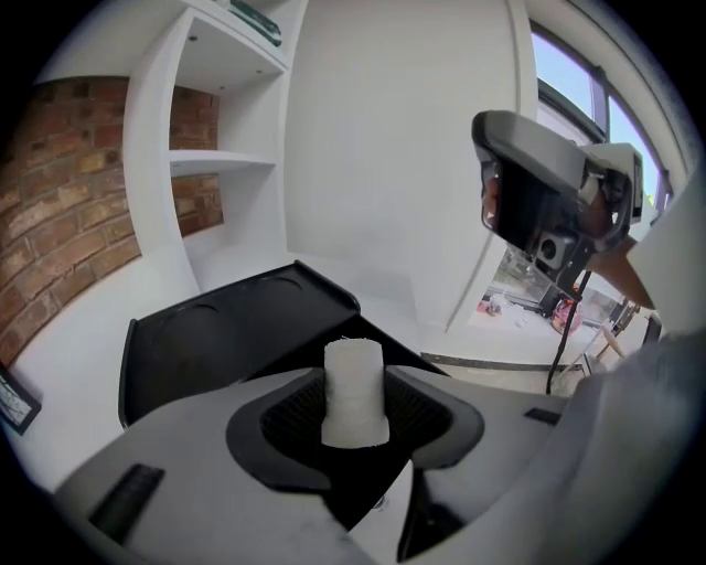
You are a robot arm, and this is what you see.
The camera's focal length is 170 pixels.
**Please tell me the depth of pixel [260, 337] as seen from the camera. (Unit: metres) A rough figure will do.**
0.15 m

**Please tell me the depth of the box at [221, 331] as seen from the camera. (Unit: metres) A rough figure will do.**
0.14 m

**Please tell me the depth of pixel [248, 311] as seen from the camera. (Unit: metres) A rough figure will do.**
0.17 m

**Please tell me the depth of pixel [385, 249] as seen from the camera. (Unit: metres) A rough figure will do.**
0.69 m

